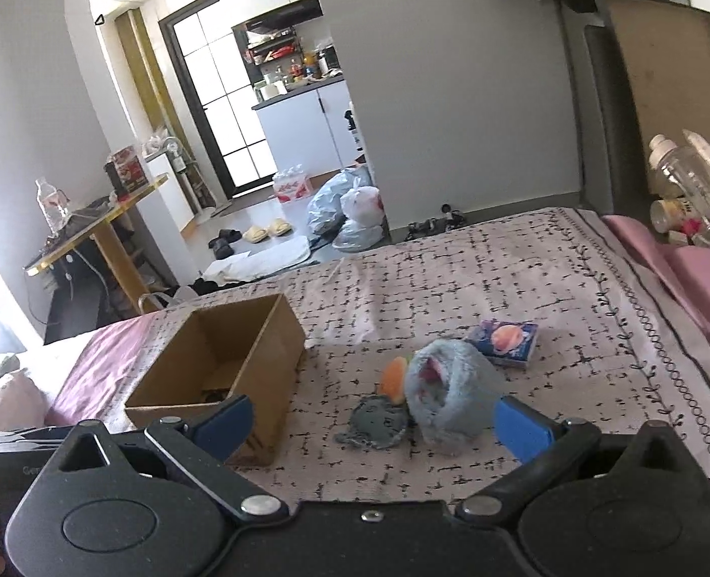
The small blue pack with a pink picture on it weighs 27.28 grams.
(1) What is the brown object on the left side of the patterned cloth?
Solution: It is an open cardboard box.
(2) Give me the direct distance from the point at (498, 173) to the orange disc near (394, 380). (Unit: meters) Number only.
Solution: 1.38
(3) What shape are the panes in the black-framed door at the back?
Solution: The panes are rectangular.
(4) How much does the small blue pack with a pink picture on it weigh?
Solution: The small blue pack weighs 27.28 grams.
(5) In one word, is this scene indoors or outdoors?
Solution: Indoors
